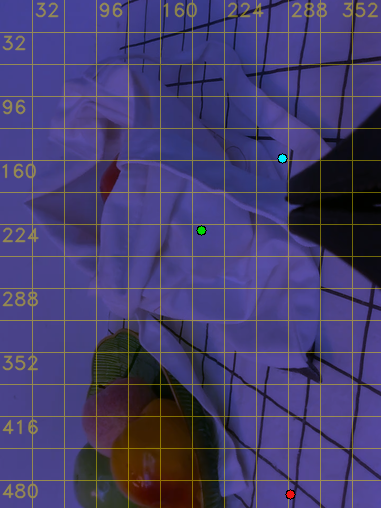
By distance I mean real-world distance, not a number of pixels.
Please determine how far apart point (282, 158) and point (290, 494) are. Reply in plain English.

Going straight from point (282, 158) to point (290, 494) covers 9.5 inches.

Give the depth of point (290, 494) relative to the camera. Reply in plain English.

Point (290, 494) sits 14.1 inches from the camera.

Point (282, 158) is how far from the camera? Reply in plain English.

The camera sees point (282, 158) at a depth of 13.6 inches.

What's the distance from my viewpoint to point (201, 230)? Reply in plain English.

The distance between the lens and point (201, 230) is 12.5 inches.

